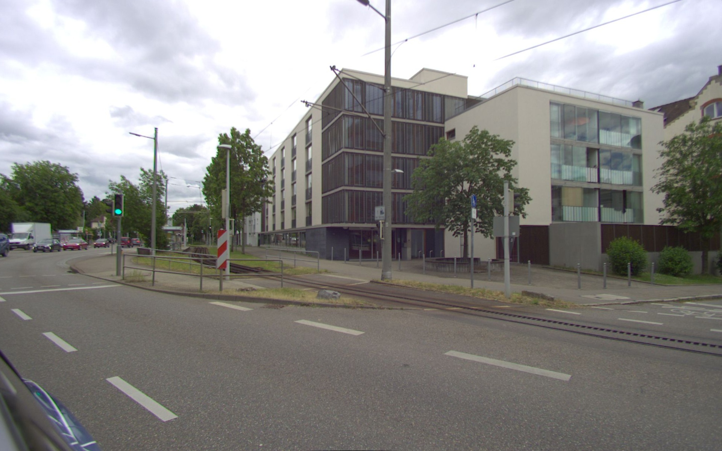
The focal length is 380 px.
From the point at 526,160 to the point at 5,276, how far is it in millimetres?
25839

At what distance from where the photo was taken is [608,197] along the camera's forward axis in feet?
107

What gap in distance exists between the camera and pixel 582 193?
25.4 m

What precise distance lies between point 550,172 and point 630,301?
15325mm

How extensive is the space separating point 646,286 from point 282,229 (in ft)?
107

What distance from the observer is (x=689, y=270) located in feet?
61.2

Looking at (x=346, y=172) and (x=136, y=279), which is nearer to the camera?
(x=136, y=279)

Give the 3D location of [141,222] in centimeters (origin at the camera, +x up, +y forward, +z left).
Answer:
(12, 3172, 1808)

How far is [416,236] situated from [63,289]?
2496 centimetres

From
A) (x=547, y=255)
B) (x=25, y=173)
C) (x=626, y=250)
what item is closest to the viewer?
(x=626, y=250)

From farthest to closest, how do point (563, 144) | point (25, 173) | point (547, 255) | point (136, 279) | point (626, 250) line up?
point (25, 173), point (563, 144), point (547, 255), point (626, 250), point (136, 279)

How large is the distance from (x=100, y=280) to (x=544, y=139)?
2484 centimetres

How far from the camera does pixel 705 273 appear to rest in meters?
20.0

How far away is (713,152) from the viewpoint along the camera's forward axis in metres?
18.7

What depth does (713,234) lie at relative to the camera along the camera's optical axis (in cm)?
1922

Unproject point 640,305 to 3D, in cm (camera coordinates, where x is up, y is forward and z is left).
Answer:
(-210, 993, -756)

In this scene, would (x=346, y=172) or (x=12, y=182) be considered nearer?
(x=346, y=172)

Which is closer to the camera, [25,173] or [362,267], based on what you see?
[362,267]

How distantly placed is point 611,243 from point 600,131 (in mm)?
11252

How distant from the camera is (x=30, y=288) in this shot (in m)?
9.86

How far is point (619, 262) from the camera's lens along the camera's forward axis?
684 inches

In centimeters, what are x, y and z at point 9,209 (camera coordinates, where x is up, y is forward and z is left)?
(213, 5820, 5359)

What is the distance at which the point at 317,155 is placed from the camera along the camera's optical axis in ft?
110
